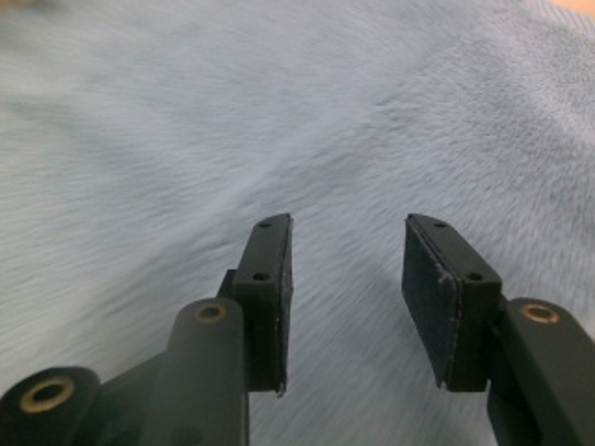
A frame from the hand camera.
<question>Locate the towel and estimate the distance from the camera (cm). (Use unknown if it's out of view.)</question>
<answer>(199, 140), 18cm</answer>
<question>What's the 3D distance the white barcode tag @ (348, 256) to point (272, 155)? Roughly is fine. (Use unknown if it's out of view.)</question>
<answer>unknown</answer>
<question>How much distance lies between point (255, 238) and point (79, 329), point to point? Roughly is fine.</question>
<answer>approximately 9cm</answer>
